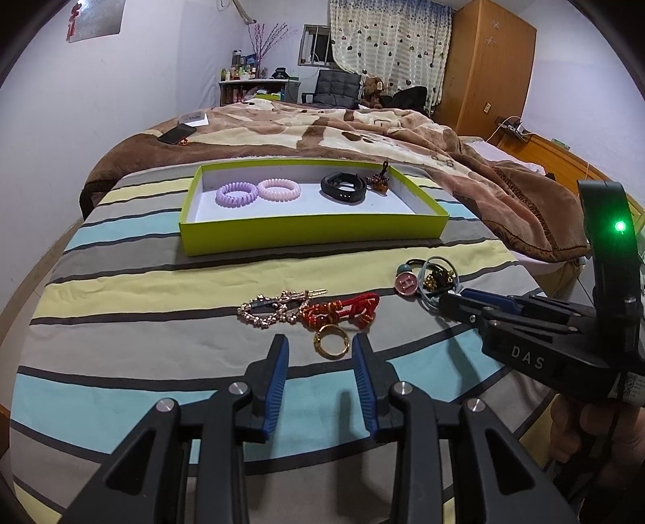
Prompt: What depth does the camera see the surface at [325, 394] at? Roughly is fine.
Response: 130 millimetres

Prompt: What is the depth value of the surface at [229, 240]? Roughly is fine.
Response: 195 millimetres

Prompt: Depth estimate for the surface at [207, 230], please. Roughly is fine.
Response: 182 millimetres

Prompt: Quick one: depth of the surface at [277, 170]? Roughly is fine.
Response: 306 millimetres

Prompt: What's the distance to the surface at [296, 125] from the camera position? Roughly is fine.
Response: 834 millimetres

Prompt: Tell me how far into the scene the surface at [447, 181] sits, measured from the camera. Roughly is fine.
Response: 660 millimetres

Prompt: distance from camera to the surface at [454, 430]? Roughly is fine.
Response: 62 millimetres

